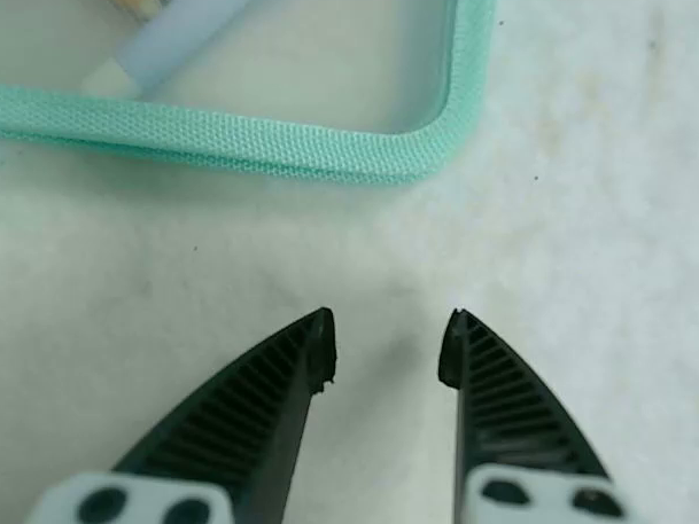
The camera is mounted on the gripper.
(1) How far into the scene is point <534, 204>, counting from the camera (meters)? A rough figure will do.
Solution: 0.17 m
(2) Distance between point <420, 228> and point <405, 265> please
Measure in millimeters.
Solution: 13 mm
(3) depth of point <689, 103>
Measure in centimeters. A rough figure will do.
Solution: 18 cm
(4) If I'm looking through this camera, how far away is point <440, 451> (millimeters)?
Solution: 167 mm
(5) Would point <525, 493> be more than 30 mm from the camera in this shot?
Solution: yes
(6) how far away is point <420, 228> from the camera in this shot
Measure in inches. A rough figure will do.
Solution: 7 in
